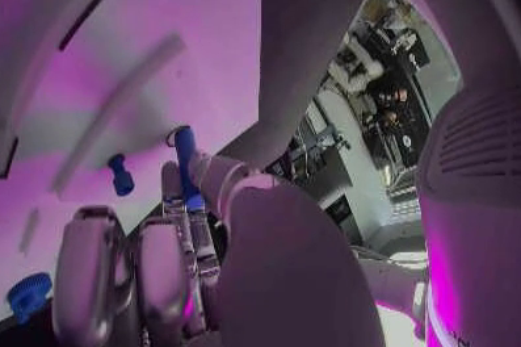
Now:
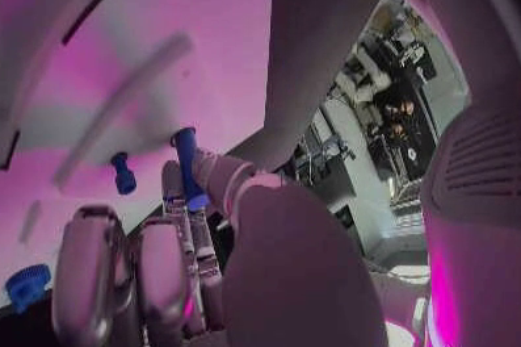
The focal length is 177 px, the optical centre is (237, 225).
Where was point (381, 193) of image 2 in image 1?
[377, 182]
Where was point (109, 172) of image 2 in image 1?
[107, 175]
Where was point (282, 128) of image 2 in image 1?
[276, 121]
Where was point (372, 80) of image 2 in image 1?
[364, 70]
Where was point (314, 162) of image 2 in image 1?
[309, 154]
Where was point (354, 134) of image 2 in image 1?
[349, 124]
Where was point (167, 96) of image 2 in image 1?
[162, 97]
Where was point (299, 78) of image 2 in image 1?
[291, 71]
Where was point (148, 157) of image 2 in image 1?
[146, 157]
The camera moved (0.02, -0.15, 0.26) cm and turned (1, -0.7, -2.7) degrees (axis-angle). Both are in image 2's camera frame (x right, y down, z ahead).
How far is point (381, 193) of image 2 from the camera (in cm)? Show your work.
Match in image 1: (377, 182)
Lens distortion: too large to triangulate
Depth: about 241.7 cm
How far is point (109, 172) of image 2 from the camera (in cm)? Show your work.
Match in image 1: (107, 175)
Lens distortion: too large to triangulate
Depth: about 10.2 cm
